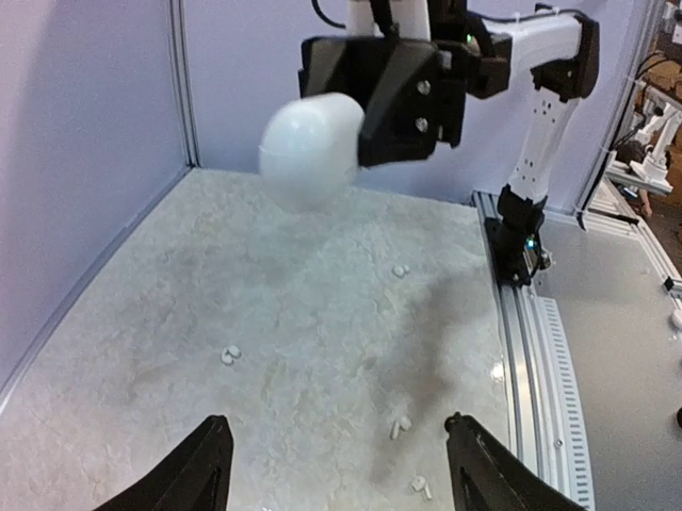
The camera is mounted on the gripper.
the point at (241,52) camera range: 28.3 inches
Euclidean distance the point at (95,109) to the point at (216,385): 20.8 inches
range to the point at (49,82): 15.8 inches
